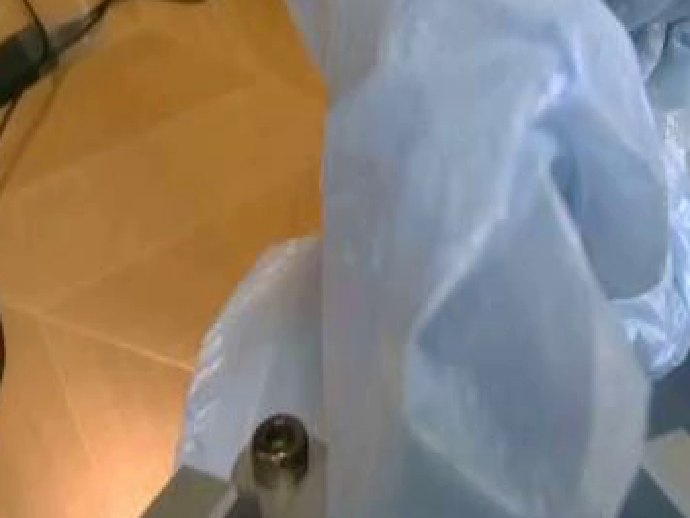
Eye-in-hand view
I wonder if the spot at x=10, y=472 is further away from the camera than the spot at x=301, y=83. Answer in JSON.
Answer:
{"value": false}
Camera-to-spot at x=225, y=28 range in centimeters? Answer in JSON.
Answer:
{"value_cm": 109.5}
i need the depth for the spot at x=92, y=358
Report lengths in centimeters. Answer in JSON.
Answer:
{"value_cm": 87.8}
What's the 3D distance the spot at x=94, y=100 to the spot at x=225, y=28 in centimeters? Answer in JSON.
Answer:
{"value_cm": 23.0}
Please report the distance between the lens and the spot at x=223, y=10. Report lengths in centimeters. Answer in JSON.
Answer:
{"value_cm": 110.6}
